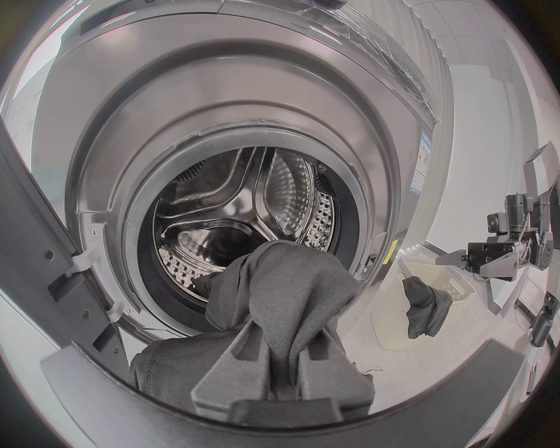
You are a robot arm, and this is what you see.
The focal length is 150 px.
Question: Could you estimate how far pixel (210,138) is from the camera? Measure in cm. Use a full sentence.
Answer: Along the camera's viewing axis, pixel (210,138) is 9.8 centimetres out.

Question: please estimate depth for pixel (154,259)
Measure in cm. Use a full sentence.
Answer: Pixel (154,259) has a depth from the camera of 15.9 centimetres.

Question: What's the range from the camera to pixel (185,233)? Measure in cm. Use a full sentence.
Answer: In this image, the depth of pixel (185,233) is roughly 40.1 centimetres.

